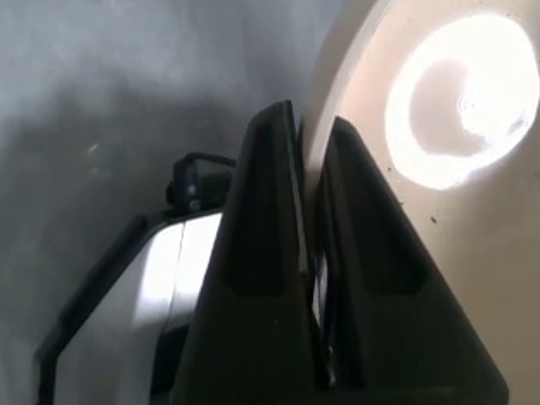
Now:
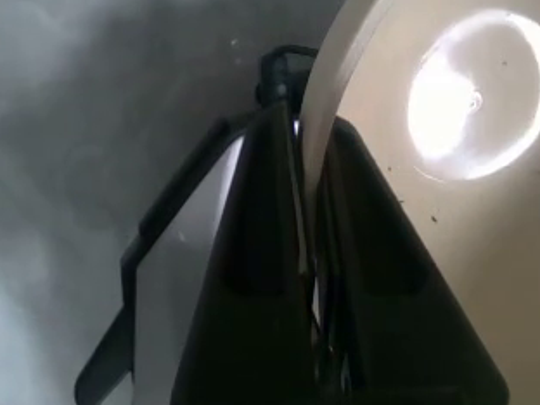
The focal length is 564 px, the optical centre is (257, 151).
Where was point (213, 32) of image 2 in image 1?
[118, 141]
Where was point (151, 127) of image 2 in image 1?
[55, 229]
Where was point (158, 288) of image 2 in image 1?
[79, 377]
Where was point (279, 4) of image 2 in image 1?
[178, 118]
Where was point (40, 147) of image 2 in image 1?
out of view
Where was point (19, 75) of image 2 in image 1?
out of view
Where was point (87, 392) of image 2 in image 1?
out of view
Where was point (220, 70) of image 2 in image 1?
[124, 175]
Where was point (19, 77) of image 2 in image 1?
out of view
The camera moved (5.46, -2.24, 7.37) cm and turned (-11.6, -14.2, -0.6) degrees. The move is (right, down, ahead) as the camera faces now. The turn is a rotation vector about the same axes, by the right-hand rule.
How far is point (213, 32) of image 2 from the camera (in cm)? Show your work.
In image 1: (118, 141)
Lens distortion: small
Without the rotation = (118, 141) rotated by (11.6, 14.2, 0.6) degrees = (260, 25)
Shift in x = 260 - 213 = 47 px
Pixels from centre = 260 - 257 = 3 px
Depth = (focal length * move right - pixels from centre * move ahead) / shift = (564 * 5.46 - 3 * 7.37) / 47 = (3079.44 - 22.11) / 47 = 3057.33 / 47 = 65.0 cm
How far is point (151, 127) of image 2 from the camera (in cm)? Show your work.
In image 1: (55, 229)
Lens distortion: small
Without the rotation = (55, 229) rotated by (11.6, 14.2, 0.6) degrees = (204, 111)
Shift in x = 204 - 151 = 53 px
Pixels from centre = 204 - 257 = -53 px
Depth = (focal length * move right - pixels from centre * move ahead) / shift = (564 * 5.46 - (-53) * 7.37) / 53 = (3079.44 - (-390.61)) / 53 = 3470.05 / 53 = 65.5 cm
